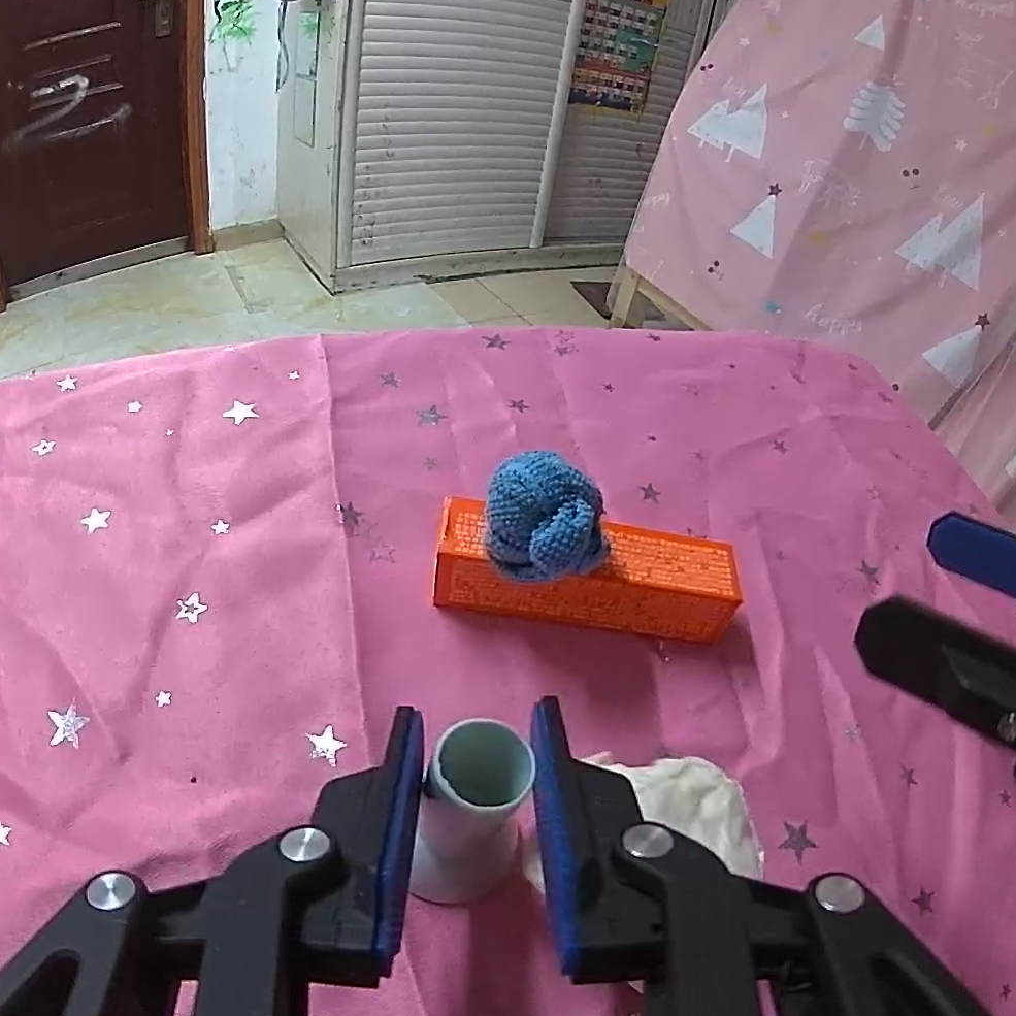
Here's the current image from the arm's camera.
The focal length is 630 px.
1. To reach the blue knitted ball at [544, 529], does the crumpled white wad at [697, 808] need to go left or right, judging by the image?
Left
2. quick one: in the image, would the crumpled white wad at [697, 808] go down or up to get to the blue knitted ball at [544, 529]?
Up
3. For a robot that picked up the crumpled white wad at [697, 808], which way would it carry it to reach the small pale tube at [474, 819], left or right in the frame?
Left
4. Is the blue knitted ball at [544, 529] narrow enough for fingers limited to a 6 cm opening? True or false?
True
